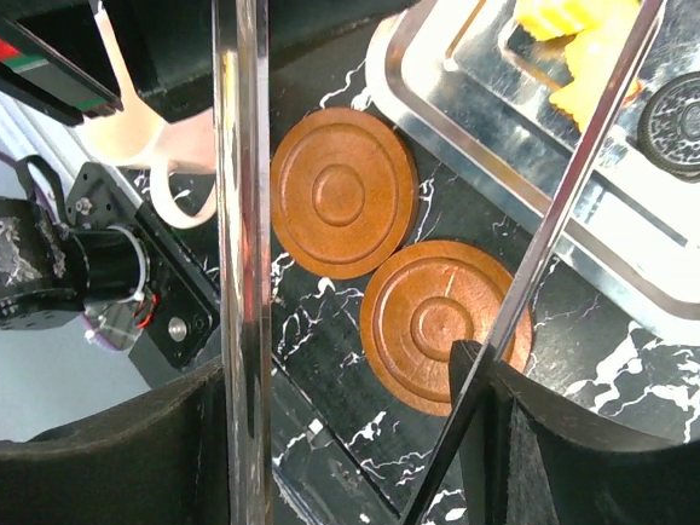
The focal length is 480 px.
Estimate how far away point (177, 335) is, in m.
0.396
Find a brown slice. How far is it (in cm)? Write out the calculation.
Position in the image: (435, 295)
Edge pixels: (389, 388), (460, 243)
Apparent size = √((460 - 389)² + (388 - 243)²) = 161 px
Physical size ≈ 10.4 cm
Depth = focal length · physical size / apparent size = 480 · 10.4 / 161 = 31.0 cm
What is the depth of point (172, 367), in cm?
41.0
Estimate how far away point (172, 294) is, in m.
0.396
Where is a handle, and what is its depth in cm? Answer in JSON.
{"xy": [165, 205], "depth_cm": 28.4}
